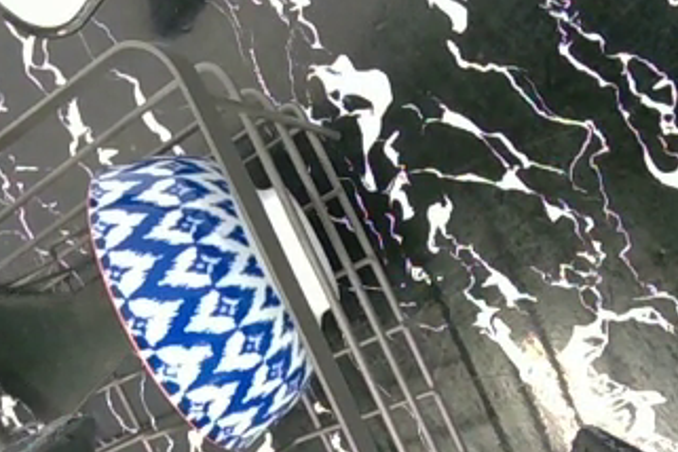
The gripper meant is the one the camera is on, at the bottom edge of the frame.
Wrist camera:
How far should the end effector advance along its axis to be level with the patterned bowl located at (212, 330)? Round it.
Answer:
Approx. 0.09 m
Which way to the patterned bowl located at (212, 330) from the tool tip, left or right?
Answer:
Left
